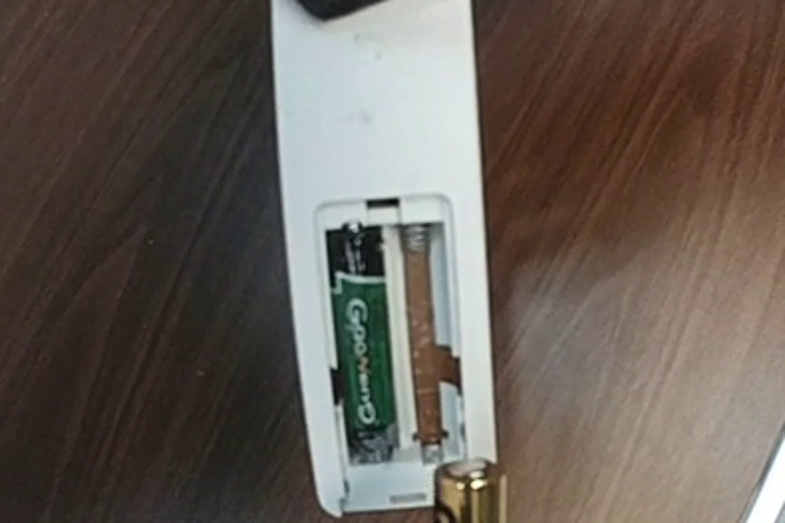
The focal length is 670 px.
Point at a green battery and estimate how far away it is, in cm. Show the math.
Pixel: (356, 261)
Endpoints: (353, 225), (370, 461)
Span in the image = √((370 - 353)² + (461 - 225)²) = 237 px
Actual span ≈ 4.5 cm
Depth = focal length × actual span / span in the image = 670 × 4.5 / 237 = 12.7 cm
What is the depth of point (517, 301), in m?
0.249
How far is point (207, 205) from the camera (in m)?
0.261
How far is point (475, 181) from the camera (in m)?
0.116
